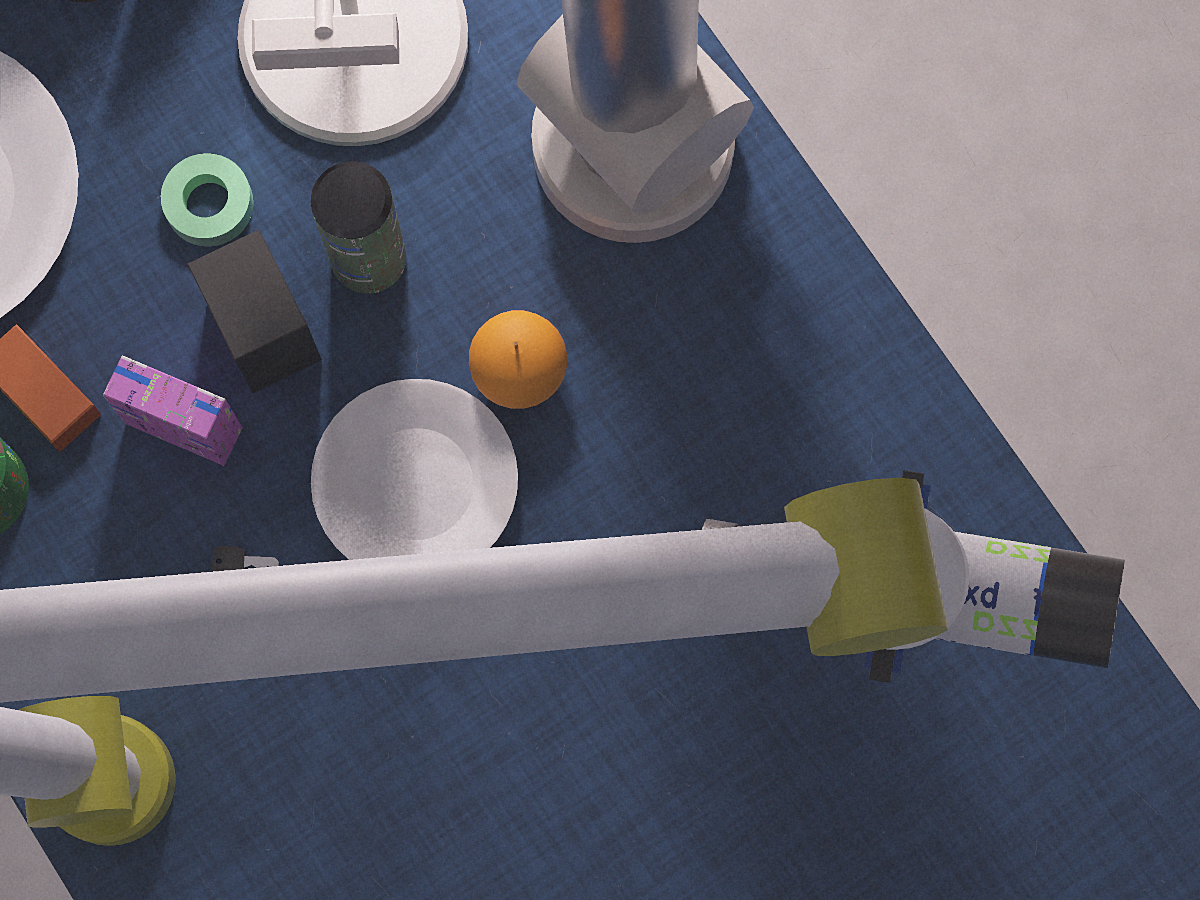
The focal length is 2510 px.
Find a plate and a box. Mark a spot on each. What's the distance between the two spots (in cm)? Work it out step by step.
Plate: at (413, 472), depth ~ 172.3 cm
Box: at (255, 311), depth ~ 165.9 cm
Difference across the image ~ 14.6 cm
Depth difference = 172.3 - 165.9 = 6.4 cm
Distance = sqrt(difference across the image**2 + depth difference**2) = sqrt(14.6**2 + 6.4**2) = 15.9 cm
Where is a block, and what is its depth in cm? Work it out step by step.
Position in the image: (42, 390)
Edges: (18, 407), (58, 368)
Span in pixels = sqrt((58 - 18)**2 + (407 - 368)**2) = 56 px
Physical span ~ 3.8 cm
Depth = focal length * physical span / span in pixels = 2510 * 3.8 / 56 = 170.3 cm
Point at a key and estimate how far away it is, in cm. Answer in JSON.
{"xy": [238, 559], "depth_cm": 171.0}
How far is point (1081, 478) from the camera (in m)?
2.66
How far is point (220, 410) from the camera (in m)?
1.65
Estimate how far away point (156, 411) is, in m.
1.65
